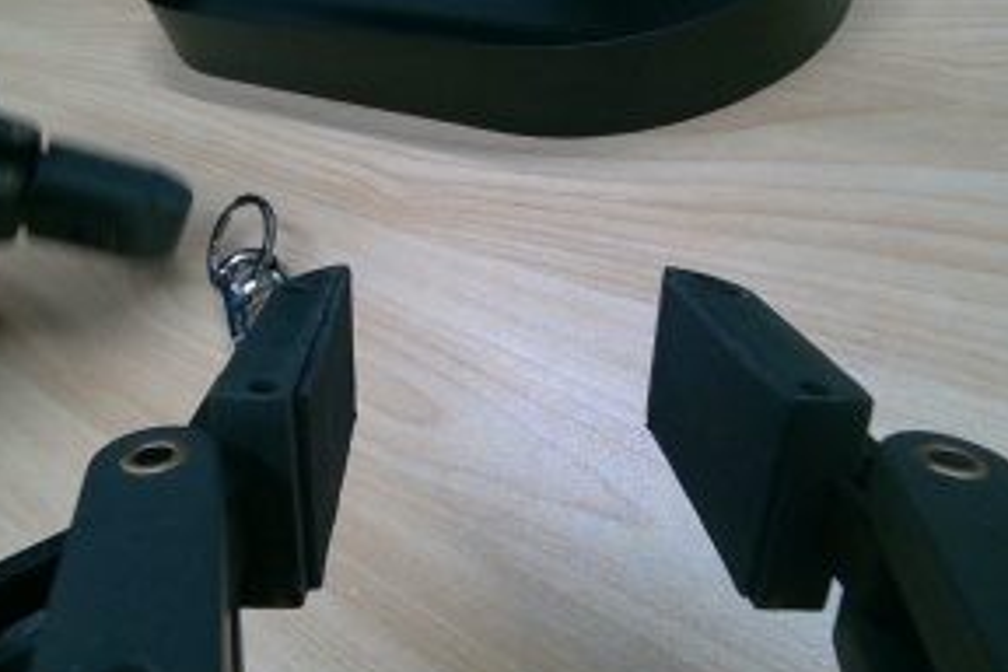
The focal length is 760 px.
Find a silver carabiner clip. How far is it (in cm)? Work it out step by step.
Position in the image: (246, 274)
Opposite edges: (212, 272), (274, 262)
Apparent size = √((274 - 212)² + (272 - 262)²) = 63 px
Real size ≈ 1.8 cm
Distance = focal length × real size / apparent size = 760 × 1.8 / 63 = 21.7 cm
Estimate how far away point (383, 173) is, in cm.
23.8
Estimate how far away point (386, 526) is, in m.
0.155
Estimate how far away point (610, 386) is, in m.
0.163
